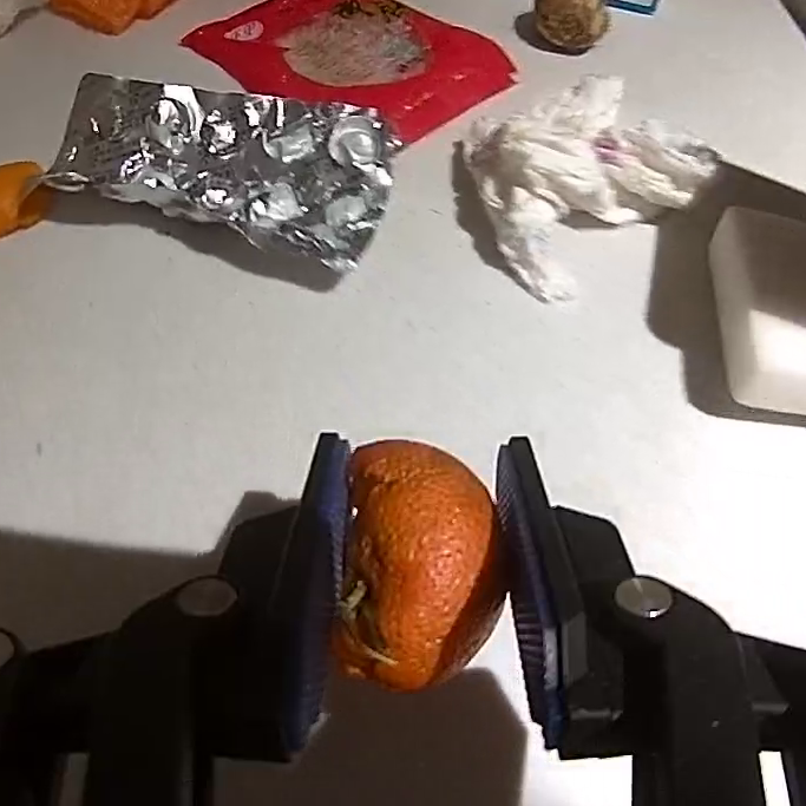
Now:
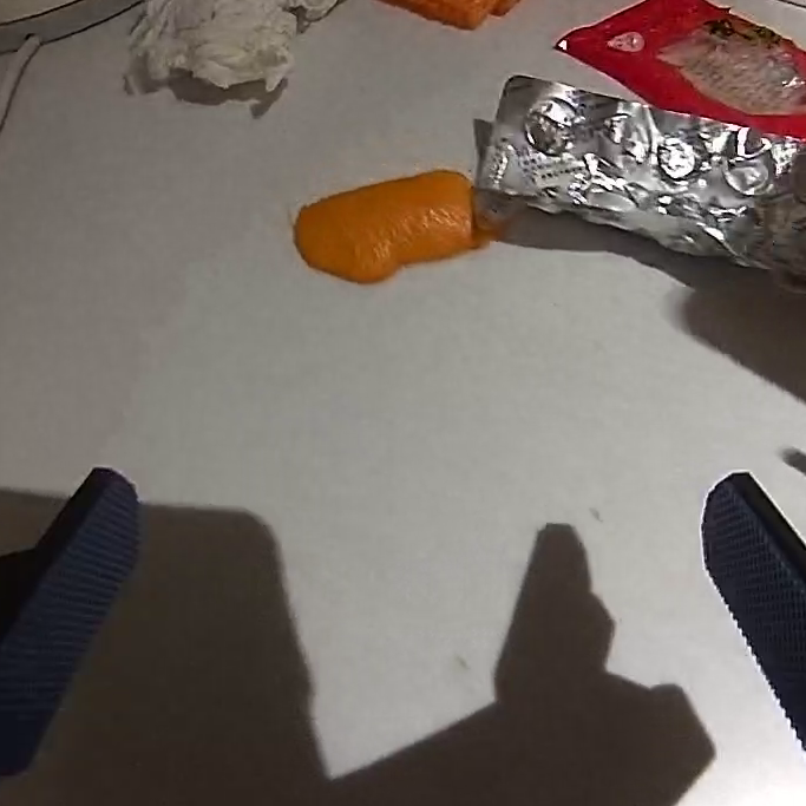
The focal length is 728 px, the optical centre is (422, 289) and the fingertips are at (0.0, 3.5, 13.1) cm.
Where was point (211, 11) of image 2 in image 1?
out of view
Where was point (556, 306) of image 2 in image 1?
[71, 274]
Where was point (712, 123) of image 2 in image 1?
[279, 99]
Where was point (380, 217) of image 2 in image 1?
out of view
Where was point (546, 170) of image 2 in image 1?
[107, 155]
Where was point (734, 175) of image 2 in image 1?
[272, 145]
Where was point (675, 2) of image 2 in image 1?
out of view
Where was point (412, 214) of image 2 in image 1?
out of view
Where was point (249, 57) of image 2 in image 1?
out of view
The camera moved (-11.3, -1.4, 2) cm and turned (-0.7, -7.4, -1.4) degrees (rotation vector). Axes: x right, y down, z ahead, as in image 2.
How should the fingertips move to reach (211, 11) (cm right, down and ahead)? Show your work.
In image 1: out of view, so can't triangulate
Depth ~ 24.5 cm
Right of the camera ~ -7.7 cm
Down from the camera ~ -10.2 cm
Offset = (right, down, depth) - fingertips = (-7.7, -10.2, 24.5) - (0.0, 3.5, 13.1) = (-7.7, -13.7, 11.4) cm
Would the fingertips close on that exact spot? no
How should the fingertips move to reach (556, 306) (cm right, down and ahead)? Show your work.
In image 1: (71, 274)
Lens distortion: too large to triangulate
Depth ~ 19.0 cm
Right of the camera = (x - centre x) * depth / focal length = (556 - 422) * 19.0 / 728 = 3.5 cm
Down from the camera = (y - centre y) * depth / focal length = (306 - 289) * 19.0 / 728 = 0.4 cm
Offset = (right, down, depth) - fingertips = (3.5, 0.4, 19.0) - (0.0, 3.5, 13.1) = (3.5, -3.1, 5.9) cm
Would the fingertips close on that exact spot? no
